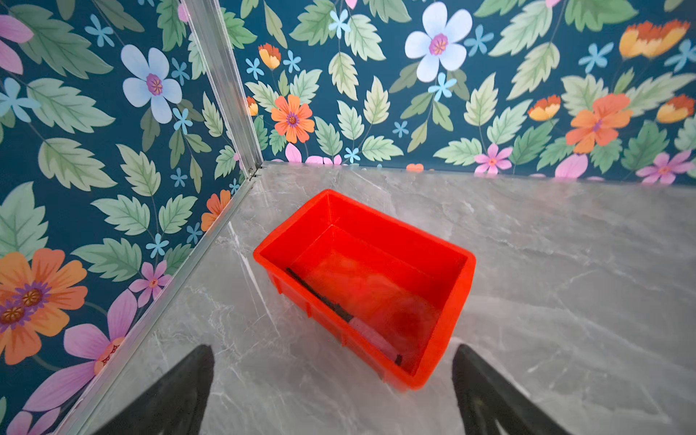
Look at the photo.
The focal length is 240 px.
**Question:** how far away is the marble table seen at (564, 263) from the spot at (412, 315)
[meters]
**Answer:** 0.201m

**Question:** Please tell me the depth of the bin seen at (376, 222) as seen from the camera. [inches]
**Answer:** 11.6in

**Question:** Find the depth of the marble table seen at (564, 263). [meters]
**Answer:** 0.291m

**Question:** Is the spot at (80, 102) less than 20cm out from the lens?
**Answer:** no

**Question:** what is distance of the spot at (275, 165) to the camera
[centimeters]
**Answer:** 50.2cm

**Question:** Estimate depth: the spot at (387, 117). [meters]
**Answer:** 0.438m

